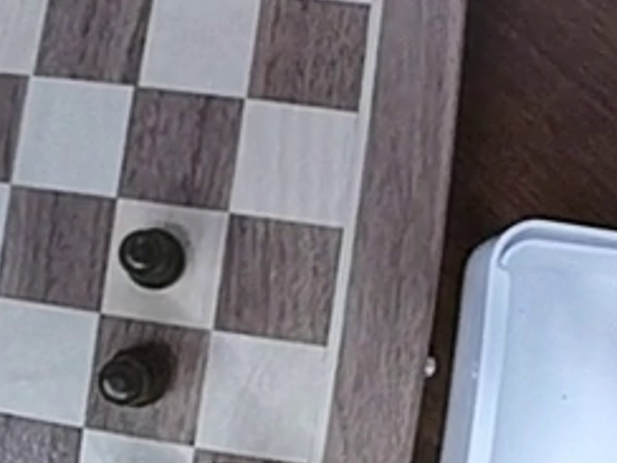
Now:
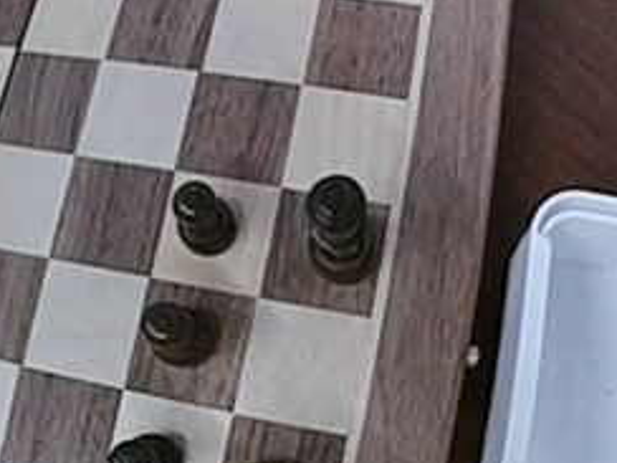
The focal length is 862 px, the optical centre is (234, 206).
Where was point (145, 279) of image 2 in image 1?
[95, 315]
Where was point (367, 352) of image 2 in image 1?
[325, 382]
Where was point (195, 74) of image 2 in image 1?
[131, 89]
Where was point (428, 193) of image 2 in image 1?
[382, 214]
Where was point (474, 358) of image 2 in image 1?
[430, 370]
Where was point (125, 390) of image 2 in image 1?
[84, 429]
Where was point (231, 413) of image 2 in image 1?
[192, 447]
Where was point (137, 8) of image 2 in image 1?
[64, 15]
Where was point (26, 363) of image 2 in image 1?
out of view
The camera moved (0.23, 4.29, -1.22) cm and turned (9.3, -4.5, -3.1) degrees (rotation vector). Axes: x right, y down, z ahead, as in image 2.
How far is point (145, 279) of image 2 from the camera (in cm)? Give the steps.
Same point in image 1: (95, 315)
Lens distortion: small
Without the rotation = (95, 315) rotated by (-9.3, 4.5, 3.1) degrees = (151, 453)
Parallax in y = 453 − 279 = 174 px
Pixels from centre = 453 − 206 = 247 px
Depth = (focal length × move down − pixels from centre × move ahead) / parallax = (862 × 4.29 − 247 × (-1.22)) / 174 = (3697.98 − (-301.34)) / 174 = 3999.32 / 174 = 23.0 cm
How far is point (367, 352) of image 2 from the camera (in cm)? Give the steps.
Same point in image 1: (325, 382)
Lens distortion: small
Without the rotation = (325, 382) rotated by (-9.3, 4.5, 3.1) degrees = (386, 544)
Parallax in y = 544 − 352 = 192 px
Pixels from centre = 544 − 206 = 338 px
Depth = (focal length × move down − pixels from centre × move ahead) / parallax = (862 × 4.29 − 338 × (-1.22)) / 192 = (3697.98 − (-412.36)) / 192 = 4110.34 / 192 = 21.4 cm
